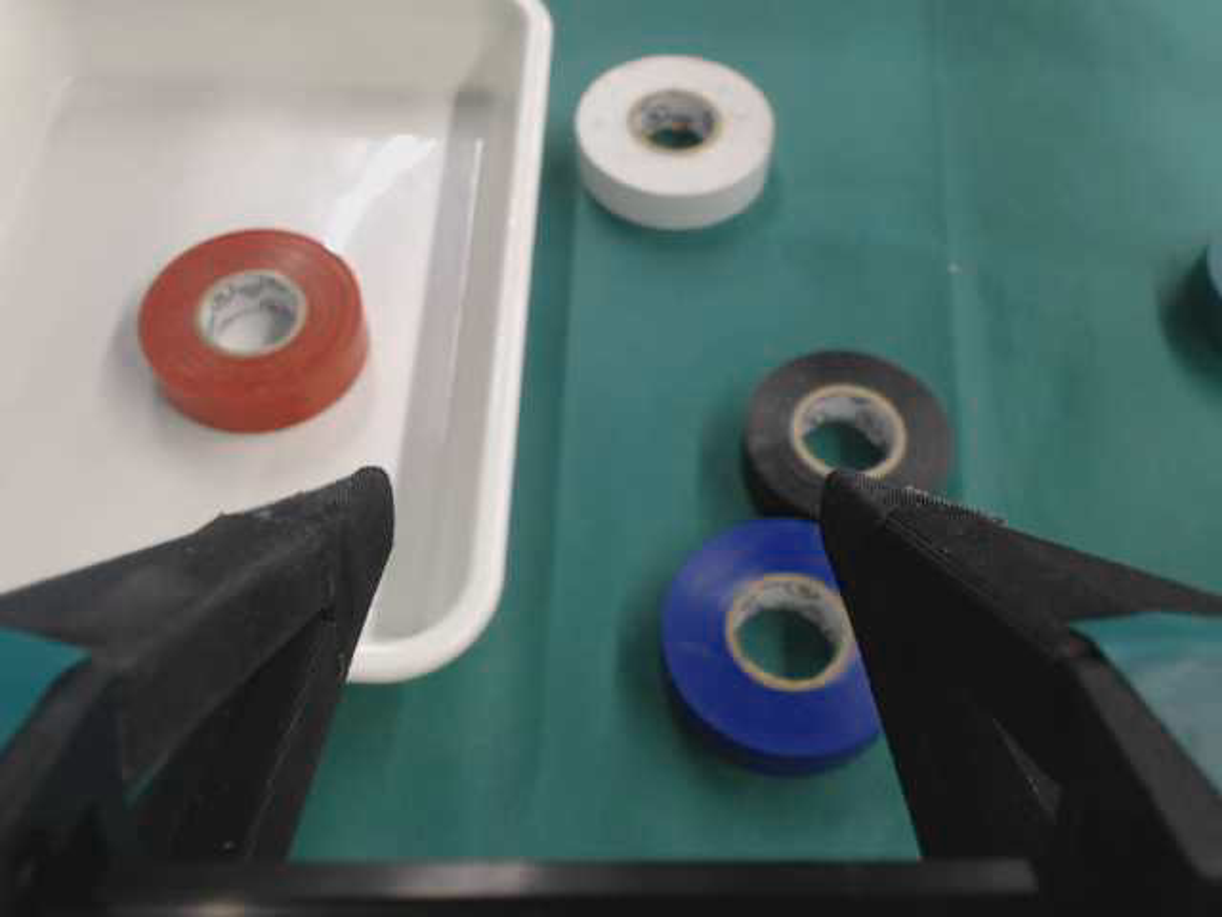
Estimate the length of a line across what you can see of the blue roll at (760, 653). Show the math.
True size: about 7.3 cm
Endpoints: (723, 535), (797, 772)
Size in pixels = sqrt((797 - 723)^2 + (772 - 535)^2) = 248 px
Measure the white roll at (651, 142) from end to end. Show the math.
True size: about 7.4 cm
Endpoints: (579, 142), (772, 142)
Size in pixels = 772 - 579 = 193 px
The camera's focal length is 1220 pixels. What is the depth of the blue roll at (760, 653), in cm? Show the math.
Depth = focal length * true size / size in pixels = 1220 * 7.3 / 248 = 35.9 cm
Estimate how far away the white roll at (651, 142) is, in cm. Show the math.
Depth = focal length * true size / size in pixels = 1220 * 7.4 / 193 = 46.8 cm
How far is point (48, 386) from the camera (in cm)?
41.7
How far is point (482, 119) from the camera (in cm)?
49.1
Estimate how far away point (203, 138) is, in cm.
48.2
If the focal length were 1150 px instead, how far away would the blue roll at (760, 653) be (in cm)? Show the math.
Depth = focal length * true size / size in pixels = 1150 * 7.3 / 248 = 33.9 cm
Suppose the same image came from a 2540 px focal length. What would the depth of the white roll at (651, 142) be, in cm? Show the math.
Depth = focal length * true size / size in pixels = 2540 * 7.4 / 193 = 97.4 cm
